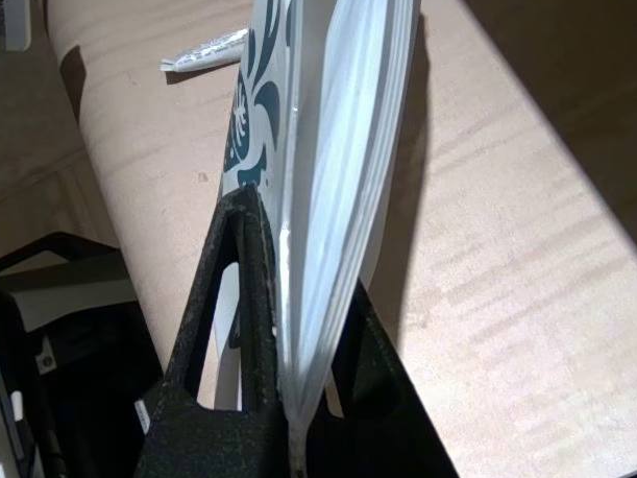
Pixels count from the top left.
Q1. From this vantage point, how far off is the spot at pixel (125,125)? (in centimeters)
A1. 34.6 cm

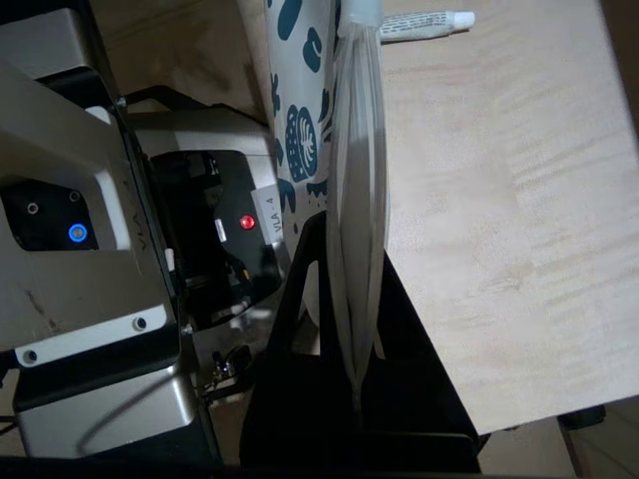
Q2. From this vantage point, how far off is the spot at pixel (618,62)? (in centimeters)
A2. 26.4 cm

